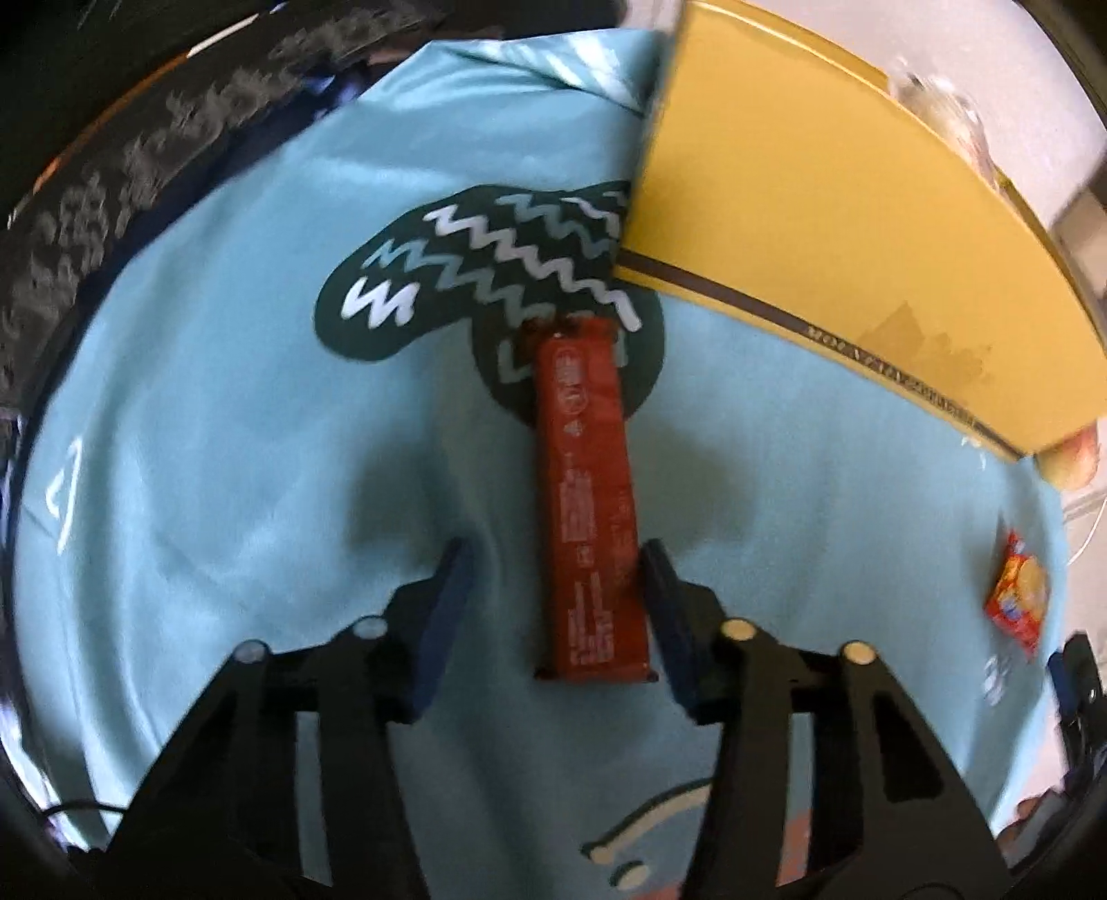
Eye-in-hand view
Q1. I need the width of the long red snack bar. Roughly is fine.
A1. Around 0.03 meters.

Q2. Is the yellow box or is the light blue cloth the farther one from the camera?
A2. The light blue cloth.

Q3. distance the light blue cloth at x=208, y=416 and the yellow box at x=831, y=221
Roughly is fine.
A3. Around 0.25 meters.

